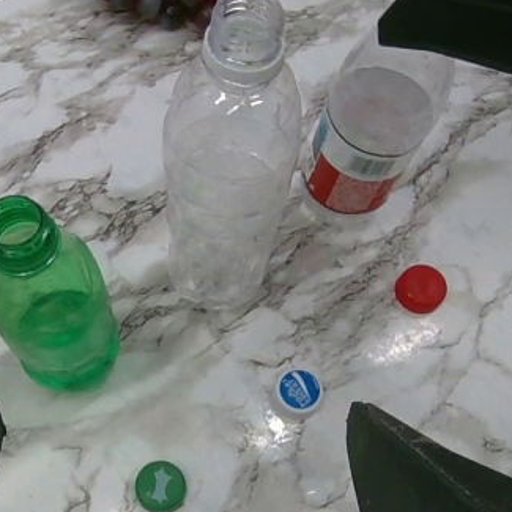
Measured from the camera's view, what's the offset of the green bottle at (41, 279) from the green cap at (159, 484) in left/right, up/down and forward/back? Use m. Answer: 0.045 m to the left, 0.108 m up and 0.090 m back
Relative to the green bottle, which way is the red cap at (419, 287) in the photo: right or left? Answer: Right
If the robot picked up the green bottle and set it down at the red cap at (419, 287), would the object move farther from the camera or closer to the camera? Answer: Farther
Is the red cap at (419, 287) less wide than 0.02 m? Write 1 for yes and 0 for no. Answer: 0
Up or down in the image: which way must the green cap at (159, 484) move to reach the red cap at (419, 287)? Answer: Up
